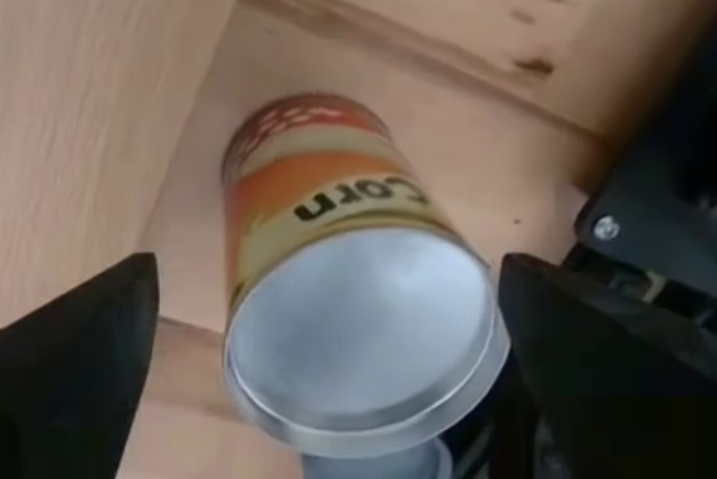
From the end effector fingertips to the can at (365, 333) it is 0.030 m.
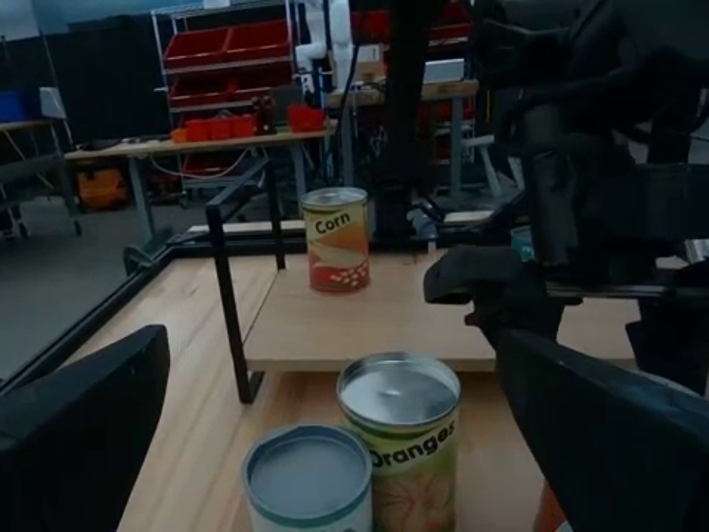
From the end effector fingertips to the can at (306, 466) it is 0.157 m.
